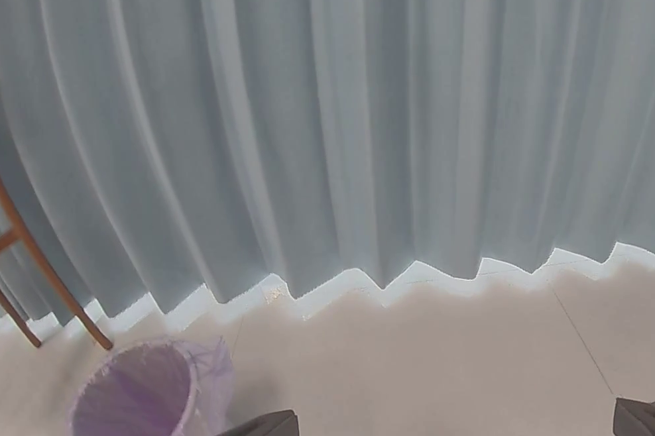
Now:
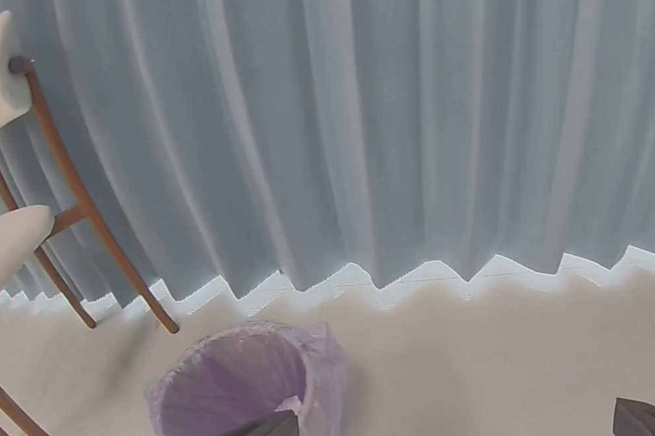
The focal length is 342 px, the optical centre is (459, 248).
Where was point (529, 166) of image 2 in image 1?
[433, 172]
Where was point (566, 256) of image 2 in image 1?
[487, 260]
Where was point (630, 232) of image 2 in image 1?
[548, 233]
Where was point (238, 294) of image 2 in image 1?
[165, 309]
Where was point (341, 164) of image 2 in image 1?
[248, 179]
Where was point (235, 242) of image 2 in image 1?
[157, 260]
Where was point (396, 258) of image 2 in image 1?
[310, 269]
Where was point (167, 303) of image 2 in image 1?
[101, 321]
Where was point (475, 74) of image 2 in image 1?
[360, 83]
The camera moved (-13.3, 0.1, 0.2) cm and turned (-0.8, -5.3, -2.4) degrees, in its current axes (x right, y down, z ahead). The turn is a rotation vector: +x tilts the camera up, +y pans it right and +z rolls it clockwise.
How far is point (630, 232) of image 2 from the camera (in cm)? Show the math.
Same point in image 1: (548, 233)
Lens distortion: too large to triangulate
Depth ≈ 80.2 cm
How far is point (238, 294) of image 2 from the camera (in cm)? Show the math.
Same point in image 1: (165, 309)
Lens distortion: too large to triangulate
Depth ≈ 76.5 cm
